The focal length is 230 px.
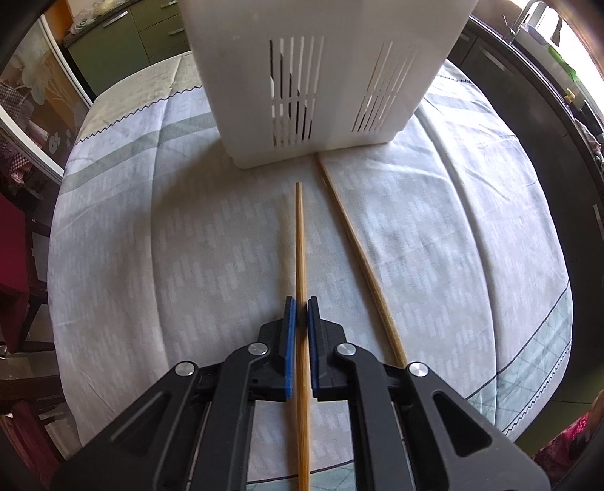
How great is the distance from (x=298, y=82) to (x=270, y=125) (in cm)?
3.2

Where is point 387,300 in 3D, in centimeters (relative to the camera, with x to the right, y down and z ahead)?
(5.4, 3.3, 13.4)

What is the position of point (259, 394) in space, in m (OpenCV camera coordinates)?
(-0.013, 0.048, 0.065)

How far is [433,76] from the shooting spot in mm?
94

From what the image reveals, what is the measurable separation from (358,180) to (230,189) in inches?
3.47

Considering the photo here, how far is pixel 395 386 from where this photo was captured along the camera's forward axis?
0.062 m

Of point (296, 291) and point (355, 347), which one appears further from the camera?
point (296, 291)

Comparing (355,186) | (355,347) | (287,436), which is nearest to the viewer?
(355,347)

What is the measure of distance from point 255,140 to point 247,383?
0.404 feet

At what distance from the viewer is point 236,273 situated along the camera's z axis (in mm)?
134

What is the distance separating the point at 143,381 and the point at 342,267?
0.508ft

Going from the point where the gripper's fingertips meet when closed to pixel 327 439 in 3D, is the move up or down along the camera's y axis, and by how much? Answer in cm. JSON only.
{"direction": "down", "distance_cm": 8.6}

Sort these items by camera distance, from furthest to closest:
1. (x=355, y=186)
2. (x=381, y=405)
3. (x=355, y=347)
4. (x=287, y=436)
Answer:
1. (x=355, y=186)
2. (x=287, y=436)
3. (x=355, y=347)
4. (x=381, y=405)

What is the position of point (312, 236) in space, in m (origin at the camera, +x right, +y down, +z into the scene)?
(0.007, -0.007, 0.142)

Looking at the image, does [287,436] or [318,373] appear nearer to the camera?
[318,373]

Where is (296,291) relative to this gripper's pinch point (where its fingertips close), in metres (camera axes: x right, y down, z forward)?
(-0.002, -0.009, 0.002)

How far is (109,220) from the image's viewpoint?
0.138 metres

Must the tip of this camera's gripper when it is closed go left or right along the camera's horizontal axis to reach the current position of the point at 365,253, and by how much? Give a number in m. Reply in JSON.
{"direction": "right", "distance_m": 0.041}

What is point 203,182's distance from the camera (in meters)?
0.149

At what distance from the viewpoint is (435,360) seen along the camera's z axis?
0.410 feet

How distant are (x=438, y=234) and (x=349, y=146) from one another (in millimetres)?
93

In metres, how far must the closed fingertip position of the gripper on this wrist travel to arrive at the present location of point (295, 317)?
0.028

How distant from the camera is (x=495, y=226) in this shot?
0.155 m

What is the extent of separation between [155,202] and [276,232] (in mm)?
93

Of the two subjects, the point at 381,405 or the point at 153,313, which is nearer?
the point at 381,405

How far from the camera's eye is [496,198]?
6.42 inches

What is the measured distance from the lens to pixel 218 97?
86 millimetres
